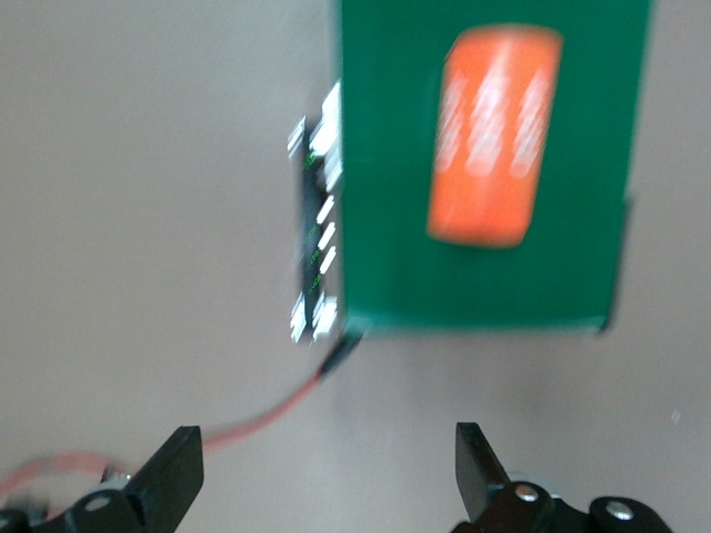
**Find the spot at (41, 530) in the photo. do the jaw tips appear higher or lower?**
Higher

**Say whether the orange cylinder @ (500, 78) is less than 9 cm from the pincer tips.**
No

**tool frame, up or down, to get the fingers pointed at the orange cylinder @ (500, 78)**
Up

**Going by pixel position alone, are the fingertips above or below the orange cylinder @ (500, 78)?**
Below

